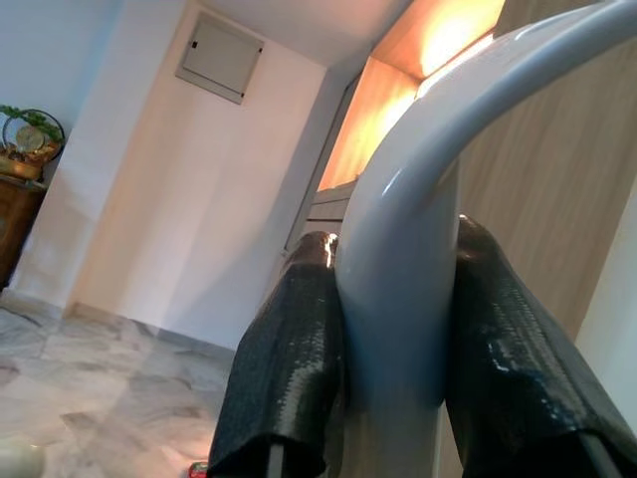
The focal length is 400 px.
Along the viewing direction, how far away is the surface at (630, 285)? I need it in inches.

33.0 inches

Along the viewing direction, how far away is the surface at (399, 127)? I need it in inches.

2.9 inches

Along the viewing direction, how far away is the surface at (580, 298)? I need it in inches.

35.3 inches

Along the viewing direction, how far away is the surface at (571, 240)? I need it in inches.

34.8 inches

